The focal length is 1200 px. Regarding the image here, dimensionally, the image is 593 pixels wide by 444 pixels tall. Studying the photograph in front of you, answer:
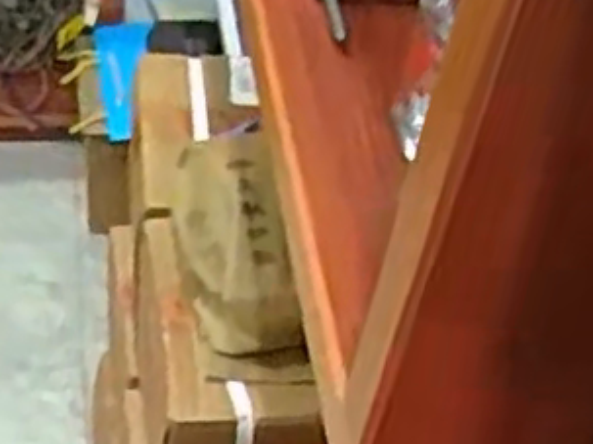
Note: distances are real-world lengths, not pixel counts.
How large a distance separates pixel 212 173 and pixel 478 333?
0.536 m

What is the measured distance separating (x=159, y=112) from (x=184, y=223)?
0.219 metres

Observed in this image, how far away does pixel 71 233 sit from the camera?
2.051 metres

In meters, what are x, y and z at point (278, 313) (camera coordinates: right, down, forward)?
(-0.015, 0.076, 0.989)

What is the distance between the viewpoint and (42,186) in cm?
208.1

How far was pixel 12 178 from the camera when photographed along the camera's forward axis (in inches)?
82.19

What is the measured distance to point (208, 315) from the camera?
1024 mm

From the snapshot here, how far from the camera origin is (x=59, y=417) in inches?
68.98

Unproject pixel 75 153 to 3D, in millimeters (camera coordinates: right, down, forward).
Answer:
(-389, -120, 2101)

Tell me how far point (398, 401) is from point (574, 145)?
0.522 ft

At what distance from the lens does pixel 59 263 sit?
80.73 inches

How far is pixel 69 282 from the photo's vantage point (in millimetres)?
2005

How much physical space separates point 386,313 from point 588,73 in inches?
6.31

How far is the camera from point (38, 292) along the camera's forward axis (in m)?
1.973

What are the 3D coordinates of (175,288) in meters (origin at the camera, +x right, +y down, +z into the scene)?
(-0.109, 0.060, 1.071)

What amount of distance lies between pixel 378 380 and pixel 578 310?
0.322 feet

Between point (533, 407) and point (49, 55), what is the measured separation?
1685mm

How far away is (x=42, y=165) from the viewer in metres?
2.100
